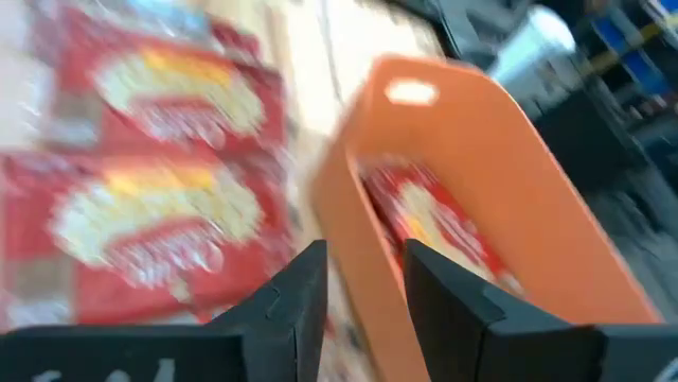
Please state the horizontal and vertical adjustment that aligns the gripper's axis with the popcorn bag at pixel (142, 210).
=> 13.8 cm left / 3.3 cm down
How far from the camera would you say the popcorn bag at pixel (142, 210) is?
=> 22.2 cm
